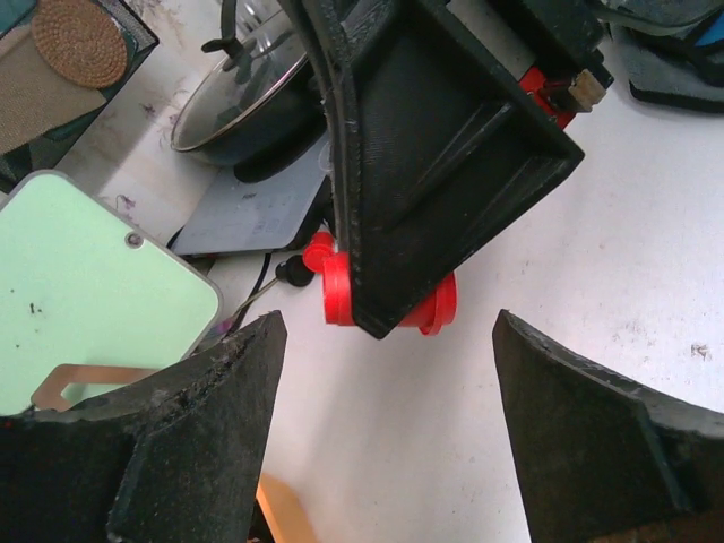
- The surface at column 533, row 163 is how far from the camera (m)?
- Approx. 0.127 meters
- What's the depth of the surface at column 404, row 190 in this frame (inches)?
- Approx. 5.1 inches
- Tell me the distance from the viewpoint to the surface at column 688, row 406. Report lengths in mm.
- Approx. 74 millimeters
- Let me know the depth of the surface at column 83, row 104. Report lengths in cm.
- Approx. 50.1 centimeters
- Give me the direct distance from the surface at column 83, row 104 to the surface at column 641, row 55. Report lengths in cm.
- Approx. 57.9 centimeters
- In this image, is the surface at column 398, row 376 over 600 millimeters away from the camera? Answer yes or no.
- No
